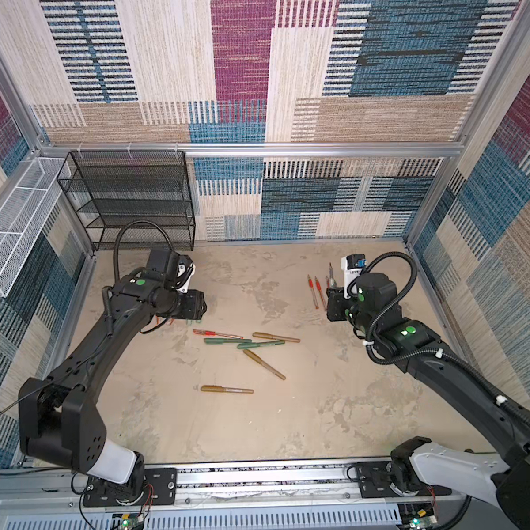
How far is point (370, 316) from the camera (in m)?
0.633
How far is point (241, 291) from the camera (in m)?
1.090
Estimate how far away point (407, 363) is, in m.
0.551
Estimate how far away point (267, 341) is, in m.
0.974
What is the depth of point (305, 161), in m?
1.023
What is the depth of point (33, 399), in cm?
42.3
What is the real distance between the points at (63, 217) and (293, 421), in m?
0.945
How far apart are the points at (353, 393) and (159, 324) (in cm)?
53.8
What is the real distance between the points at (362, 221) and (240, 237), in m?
0.447
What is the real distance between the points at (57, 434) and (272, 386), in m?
0.579
